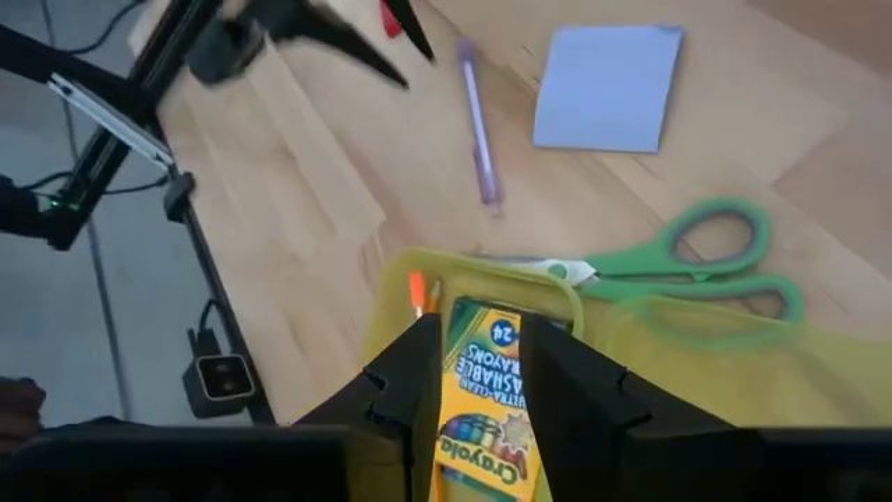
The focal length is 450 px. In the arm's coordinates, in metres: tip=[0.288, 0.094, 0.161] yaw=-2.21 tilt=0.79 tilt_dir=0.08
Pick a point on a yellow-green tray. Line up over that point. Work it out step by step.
Yellow-green tray: pixel (669, 335)
Spot straight below the gripper: (636, 341)
Error right in the picture: about 0.018 m
Error up in the picture: about 0.003 m
Picture right, in the arm's axes = (cos(yaw), sin(yaw)) = (cos(-2.21), sin(-2.21)) = (-0.597, -0.803)
Picture up, in the arm's axes = (-sin(yaw), cos(yaw)) = (0.803, -0.597)
Move = error right * picture right + error up * picture up = 0.018 * (-0.597, -0.803) + 0.003 * (0.803, -0.597) = (-0.008, -0.016) m
Target = tip + move = (0.288, 0.094) + (-0.008, -0.016) = (0.280, 0.078) m
Length of the move = sqrt((-0.008)^2 + (-0.016)^2) = 0.018 m
Lined up before the move (within 0.02 m)? 0.018 < 0.02, so yes
